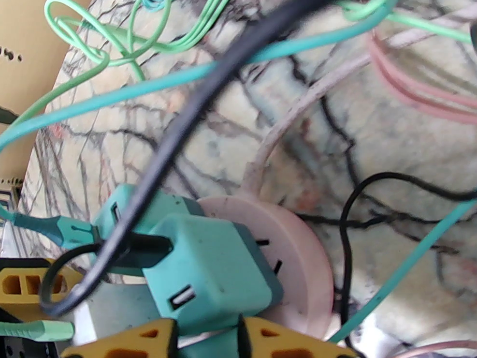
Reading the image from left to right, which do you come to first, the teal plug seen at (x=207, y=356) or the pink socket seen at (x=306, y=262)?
the teal plug
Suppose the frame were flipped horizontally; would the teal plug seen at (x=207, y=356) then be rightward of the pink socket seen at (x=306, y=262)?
yes
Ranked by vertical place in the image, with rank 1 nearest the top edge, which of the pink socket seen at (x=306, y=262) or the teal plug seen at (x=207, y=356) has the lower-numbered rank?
the pink socket
